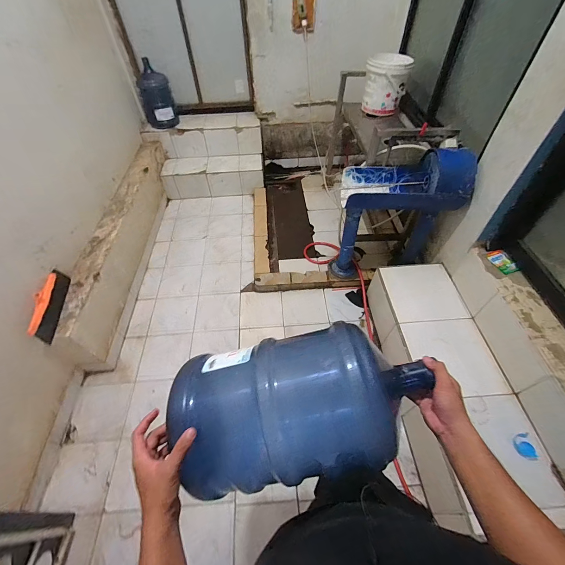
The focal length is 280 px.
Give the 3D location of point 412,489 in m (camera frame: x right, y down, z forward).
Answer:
(0.597, 0.946, 1.272)

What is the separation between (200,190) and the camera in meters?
2.56

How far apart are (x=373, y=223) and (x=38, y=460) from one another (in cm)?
247.2

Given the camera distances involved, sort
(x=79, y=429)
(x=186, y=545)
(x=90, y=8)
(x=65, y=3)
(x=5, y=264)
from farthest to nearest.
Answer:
(x=90, y=8) > (x=65, y=3) > (x=79, y=429) > (x=5, y=264) > (x=186, y=545)

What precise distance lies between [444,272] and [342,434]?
5.006ft

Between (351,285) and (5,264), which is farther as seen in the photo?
(351,285)

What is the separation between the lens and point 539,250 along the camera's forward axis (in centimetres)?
146.3

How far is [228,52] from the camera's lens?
2.29m

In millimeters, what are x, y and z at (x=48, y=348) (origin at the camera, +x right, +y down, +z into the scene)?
(-1159, 327, 1391)

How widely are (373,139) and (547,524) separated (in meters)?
1.59

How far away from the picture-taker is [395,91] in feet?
6.27

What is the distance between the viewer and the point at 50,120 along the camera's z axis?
1.50 m

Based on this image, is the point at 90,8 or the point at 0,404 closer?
the point at 0,404

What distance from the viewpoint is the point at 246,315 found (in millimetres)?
1839

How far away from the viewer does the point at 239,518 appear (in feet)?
3.95

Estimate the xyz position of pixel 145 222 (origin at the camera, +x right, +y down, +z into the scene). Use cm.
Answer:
(-103.6, -45.9, 214.1)

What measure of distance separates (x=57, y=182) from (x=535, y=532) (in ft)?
6.98

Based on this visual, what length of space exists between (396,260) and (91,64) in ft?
7.97

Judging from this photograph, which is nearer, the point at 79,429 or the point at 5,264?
the point at 5,264

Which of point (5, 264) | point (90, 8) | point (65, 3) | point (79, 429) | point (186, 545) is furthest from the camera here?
point (90, 8)

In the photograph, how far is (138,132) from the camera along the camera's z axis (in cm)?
238.1

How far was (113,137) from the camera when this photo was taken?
2.05 meters

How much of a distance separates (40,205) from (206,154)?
1451 mm
